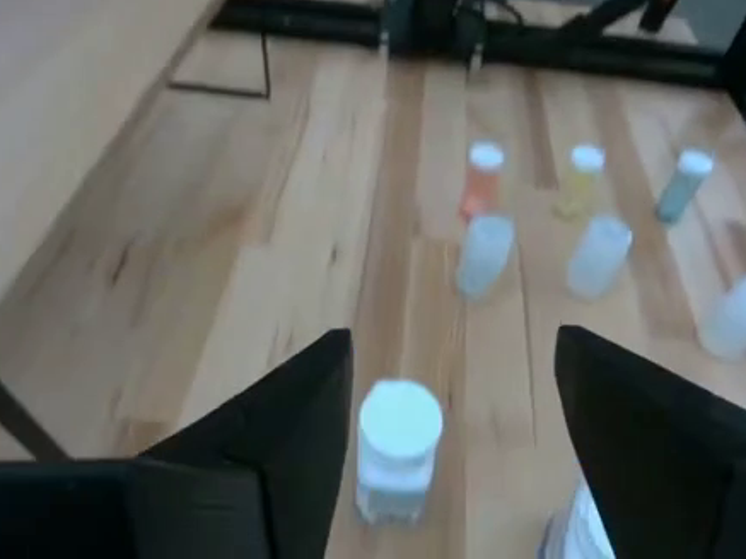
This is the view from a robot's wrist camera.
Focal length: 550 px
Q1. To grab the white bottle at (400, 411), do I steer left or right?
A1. left

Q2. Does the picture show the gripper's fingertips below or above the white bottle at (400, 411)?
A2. above

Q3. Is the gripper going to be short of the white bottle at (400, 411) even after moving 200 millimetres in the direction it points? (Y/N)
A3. N

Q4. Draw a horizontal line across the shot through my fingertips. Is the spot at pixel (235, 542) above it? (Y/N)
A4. N

